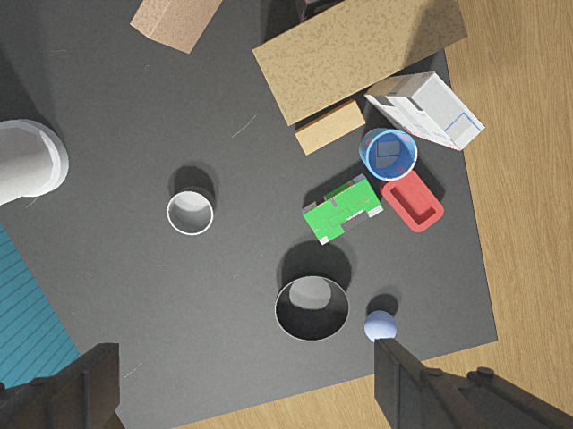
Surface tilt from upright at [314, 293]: 90°
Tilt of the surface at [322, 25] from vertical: 90°
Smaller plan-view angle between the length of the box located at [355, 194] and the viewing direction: 59°
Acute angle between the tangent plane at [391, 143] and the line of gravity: 90°
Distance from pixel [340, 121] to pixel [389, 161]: 8 centimetres
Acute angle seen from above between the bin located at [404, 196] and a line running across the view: 48°
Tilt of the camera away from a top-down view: 18°
